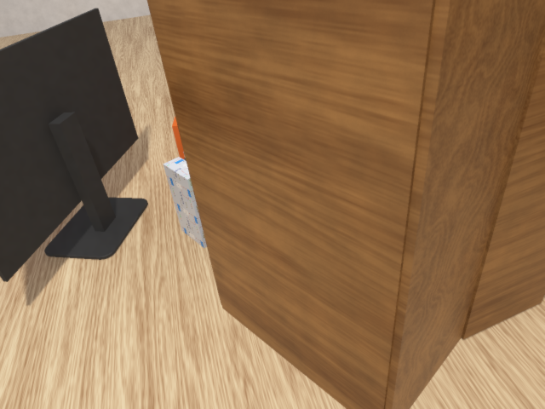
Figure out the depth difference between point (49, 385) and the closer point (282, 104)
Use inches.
11.0
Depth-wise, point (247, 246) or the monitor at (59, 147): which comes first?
point (247, 246)
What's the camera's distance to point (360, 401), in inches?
21.8
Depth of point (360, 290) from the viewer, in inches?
17.2
